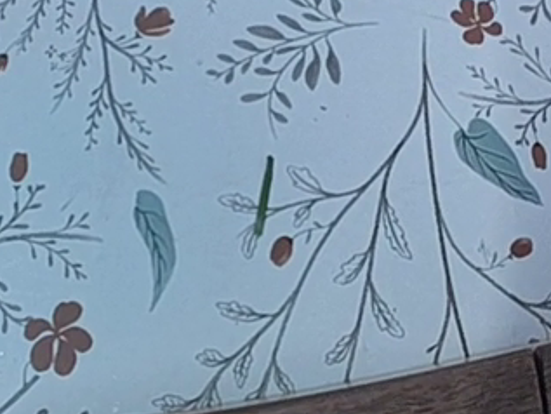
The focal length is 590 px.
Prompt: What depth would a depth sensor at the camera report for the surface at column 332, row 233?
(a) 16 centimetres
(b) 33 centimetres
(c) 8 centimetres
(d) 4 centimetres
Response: a

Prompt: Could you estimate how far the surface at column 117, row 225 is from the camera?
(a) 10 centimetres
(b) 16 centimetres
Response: b

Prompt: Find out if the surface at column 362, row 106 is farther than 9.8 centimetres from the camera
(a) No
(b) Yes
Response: b

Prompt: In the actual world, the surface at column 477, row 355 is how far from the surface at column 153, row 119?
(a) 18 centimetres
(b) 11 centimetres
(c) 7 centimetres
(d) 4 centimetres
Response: b

